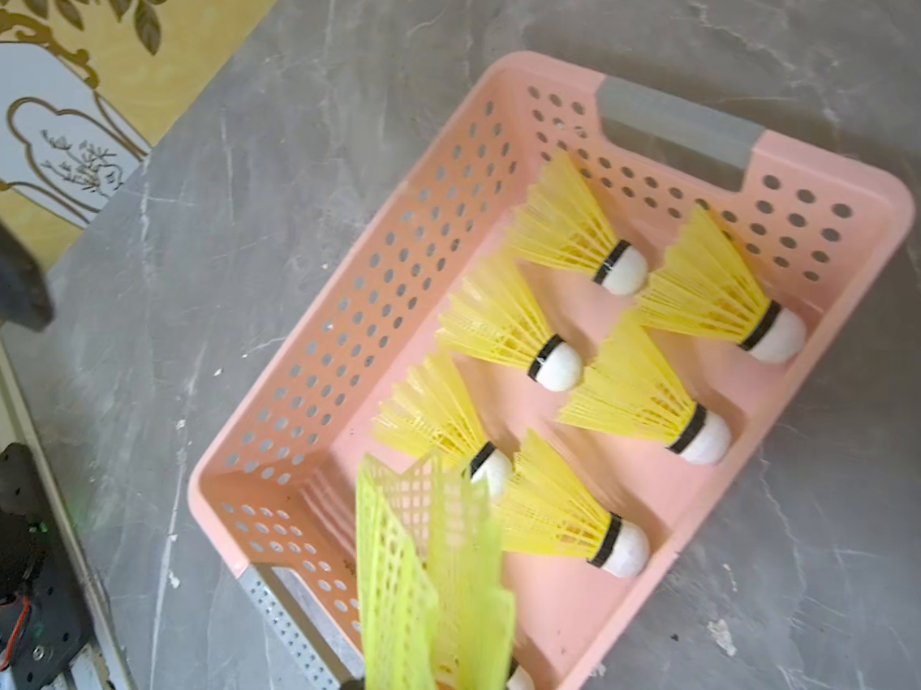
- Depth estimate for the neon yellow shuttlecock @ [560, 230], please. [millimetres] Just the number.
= 306
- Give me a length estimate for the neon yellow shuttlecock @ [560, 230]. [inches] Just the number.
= 2.7
